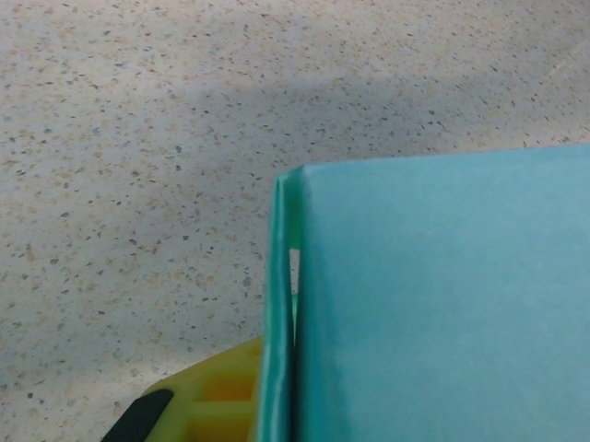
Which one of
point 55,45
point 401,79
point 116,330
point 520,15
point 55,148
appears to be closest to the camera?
point 116,330

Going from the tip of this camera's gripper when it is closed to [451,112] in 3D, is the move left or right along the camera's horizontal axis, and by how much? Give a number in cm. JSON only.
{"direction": "right", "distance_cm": 10.9}

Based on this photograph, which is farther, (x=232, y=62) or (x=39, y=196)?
(x=232, y=62)

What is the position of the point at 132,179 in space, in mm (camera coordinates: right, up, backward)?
(-87, 22, -191)

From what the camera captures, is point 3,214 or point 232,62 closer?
point 3,214

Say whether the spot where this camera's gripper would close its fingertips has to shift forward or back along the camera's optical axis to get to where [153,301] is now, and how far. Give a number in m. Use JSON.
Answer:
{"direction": "forward", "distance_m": 0.080}

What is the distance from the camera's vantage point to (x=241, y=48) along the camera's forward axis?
234 millimetres

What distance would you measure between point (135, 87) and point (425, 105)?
0.618ft

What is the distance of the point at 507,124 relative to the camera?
258 mm

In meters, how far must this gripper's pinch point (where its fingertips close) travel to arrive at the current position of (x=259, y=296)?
0.092

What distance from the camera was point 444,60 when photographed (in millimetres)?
267

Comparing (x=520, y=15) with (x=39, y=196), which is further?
(x=520, y=15)

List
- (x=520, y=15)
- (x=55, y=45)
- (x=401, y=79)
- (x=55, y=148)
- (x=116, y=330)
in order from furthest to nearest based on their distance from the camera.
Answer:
(x=520, y=15) → (x=401, y=79) → (x=55, y=45) → (x=55, y=148) → (x=116, y=330)

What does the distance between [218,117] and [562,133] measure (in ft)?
0.825

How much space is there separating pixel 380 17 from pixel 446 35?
0.181ft

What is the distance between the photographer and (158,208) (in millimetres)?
188

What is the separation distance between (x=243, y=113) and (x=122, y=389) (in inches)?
6.26

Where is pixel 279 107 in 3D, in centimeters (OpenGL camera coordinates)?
(-0.9, 7.1, -22.4)

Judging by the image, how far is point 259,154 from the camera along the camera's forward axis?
210 millimetres

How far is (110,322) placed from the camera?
16.6 centimetres

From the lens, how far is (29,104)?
7.61 inches

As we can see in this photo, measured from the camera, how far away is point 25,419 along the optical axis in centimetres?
14.8

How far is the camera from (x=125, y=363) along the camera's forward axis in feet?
0.530

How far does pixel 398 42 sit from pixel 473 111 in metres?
0.075

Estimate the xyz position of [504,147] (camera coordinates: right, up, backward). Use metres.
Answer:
(0.147, 0.051, -0.249)

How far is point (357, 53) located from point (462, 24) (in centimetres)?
10.4

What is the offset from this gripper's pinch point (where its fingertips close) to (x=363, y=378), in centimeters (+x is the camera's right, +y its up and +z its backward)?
(0.7, 1.6, 5.2)
